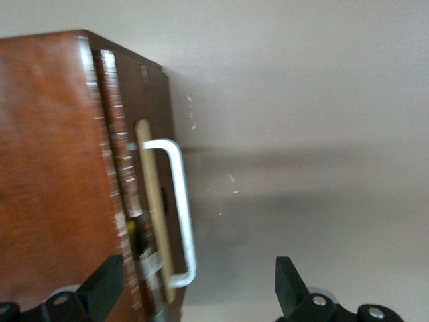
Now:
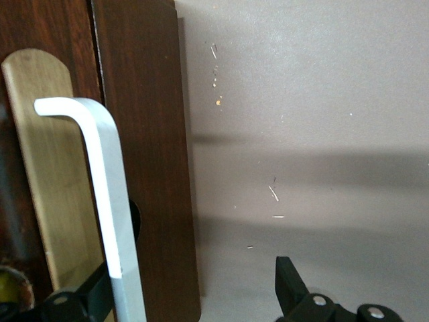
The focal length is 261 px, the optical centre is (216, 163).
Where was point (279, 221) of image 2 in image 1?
[236, 194]
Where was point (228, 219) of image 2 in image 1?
[204, 199]
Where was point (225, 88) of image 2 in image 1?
[197, 118]
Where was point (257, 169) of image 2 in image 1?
[220, 165]
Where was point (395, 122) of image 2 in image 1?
[289, 133]
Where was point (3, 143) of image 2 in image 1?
[139, 162]
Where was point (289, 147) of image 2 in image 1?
[237, 151]
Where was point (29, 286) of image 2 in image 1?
[148, 225]
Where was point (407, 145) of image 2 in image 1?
[296, 144]
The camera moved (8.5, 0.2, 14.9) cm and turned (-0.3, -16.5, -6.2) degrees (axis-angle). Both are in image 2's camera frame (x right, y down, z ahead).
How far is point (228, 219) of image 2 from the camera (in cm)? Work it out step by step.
In image 1: (204, 199)
Lens distortion: small
Corrected for the turn = (204, 199) rotated by (0.3, 16.5, 6.2) degrees = (276, 201)
Disparity in x = 276 − 228 = 48 px
Pixels from centre = 276 − 216 = 60 px
Depth = (focal length × move right − pixels from centre × move ahead) / disparity = (261 × 8.5 − 60 × 14.9) / 48 = (2218.5 − 894) / 48 = 1324.5 / 48 = 27.6 cm
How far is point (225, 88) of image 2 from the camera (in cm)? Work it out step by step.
In image 1: (197, 118)
Lens distortion: small
Corrected for the turn = (197, 118) rotated by (0.3, 16.5, 6.2) degrees = (278, 118)
Disparity in x = 278 − 225 = 53 px
Pixels from centre = 278 − 216 = 62 px
Depth = (focal length × move right − pixels from centre × move ahead) / disparity = (261 × 8.5 − 62 × 14.9) / 53 = (2218.5 − 923.8) / 53 = 1294.7 / 53 = 24.4 cm
